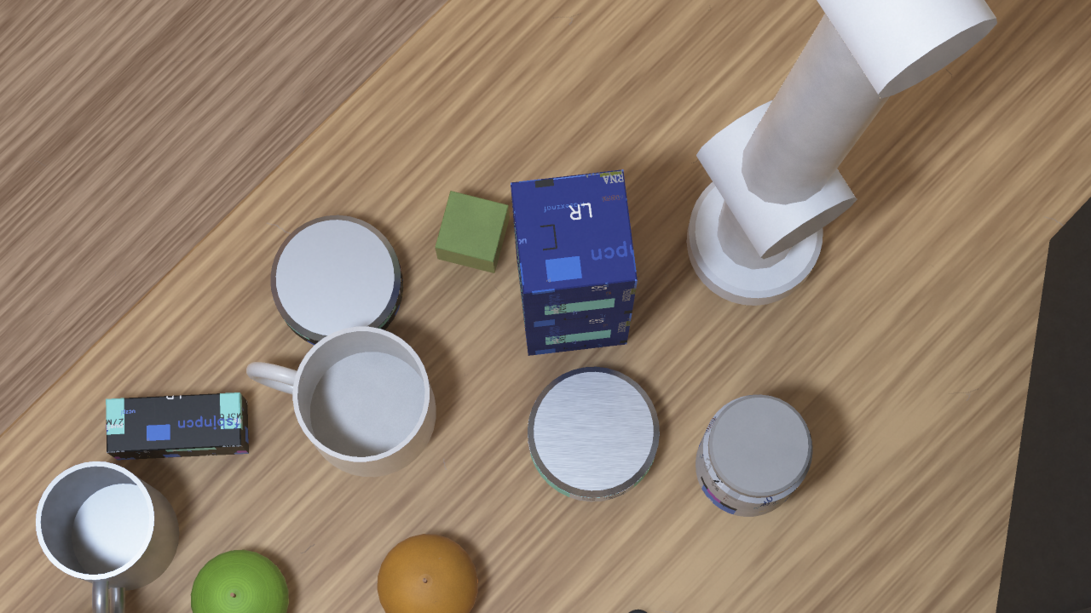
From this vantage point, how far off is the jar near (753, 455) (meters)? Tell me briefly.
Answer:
Close to 1.53 metres.
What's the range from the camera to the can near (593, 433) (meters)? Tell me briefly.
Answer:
I'd say 1.61 metres.
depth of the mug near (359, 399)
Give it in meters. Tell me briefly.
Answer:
Close to 1.65 metres.
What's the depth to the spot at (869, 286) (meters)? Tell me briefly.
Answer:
About 1.66 metres.
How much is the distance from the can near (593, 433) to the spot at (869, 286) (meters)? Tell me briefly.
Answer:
0.21 metres or so.
